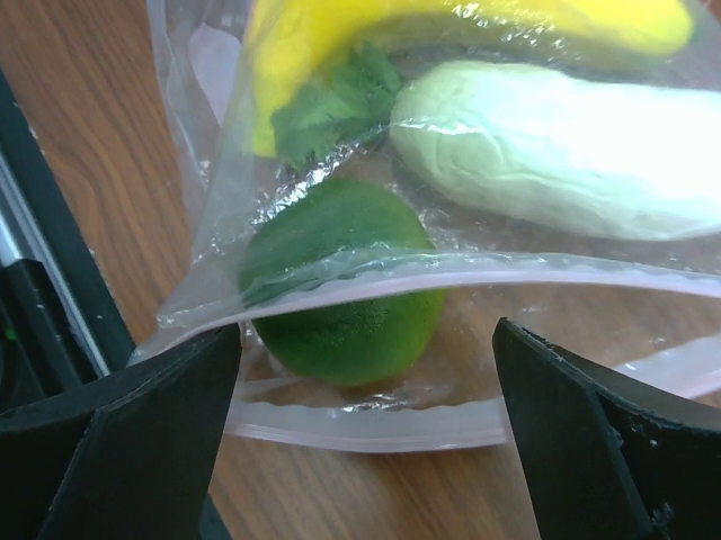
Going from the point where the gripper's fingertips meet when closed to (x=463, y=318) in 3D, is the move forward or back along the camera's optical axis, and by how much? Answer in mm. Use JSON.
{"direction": "forward", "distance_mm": 40}

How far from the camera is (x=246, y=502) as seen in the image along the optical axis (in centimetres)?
19.1

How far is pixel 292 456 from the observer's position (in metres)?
0.191

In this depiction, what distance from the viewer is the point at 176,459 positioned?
0.331 ft

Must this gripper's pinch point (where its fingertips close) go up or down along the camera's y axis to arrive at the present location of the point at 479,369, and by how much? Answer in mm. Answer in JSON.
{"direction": "down", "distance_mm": 21}

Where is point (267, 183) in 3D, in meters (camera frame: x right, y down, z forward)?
(-0.044, -0.040, 0.192)

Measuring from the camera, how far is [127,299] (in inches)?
8.16

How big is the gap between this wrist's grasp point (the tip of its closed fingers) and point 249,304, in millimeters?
39

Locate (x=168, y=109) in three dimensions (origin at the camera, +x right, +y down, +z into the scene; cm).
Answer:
(-9.9, -8.2, 21.6)

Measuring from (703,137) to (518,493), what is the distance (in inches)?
5.74

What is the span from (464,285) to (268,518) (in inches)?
5.16

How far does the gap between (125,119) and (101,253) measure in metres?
0.068

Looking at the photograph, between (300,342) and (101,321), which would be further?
(101,321)

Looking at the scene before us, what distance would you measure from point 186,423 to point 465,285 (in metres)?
0.123

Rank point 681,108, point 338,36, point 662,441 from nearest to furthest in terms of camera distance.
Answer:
1. point 662,441
2. point 681,108
3. point 338,36

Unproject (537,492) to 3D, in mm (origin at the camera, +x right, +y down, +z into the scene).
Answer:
(42, 54, 111)

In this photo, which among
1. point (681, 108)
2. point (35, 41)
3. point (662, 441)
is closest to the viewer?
point (662, 441)

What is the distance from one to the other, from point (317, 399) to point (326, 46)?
14.4cm

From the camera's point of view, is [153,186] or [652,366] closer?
[652,366]

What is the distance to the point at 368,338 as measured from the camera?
0.146m

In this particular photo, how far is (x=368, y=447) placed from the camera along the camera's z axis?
7.41 inches

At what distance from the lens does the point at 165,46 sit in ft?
0.721

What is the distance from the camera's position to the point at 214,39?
0.712 ft

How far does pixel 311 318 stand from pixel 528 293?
9.6cm

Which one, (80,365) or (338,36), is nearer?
(338,36)

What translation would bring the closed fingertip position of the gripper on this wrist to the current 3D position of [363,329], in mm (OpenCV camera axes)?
(-1, -1, -4)

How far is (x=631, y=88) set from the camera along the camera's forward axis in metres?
0.146
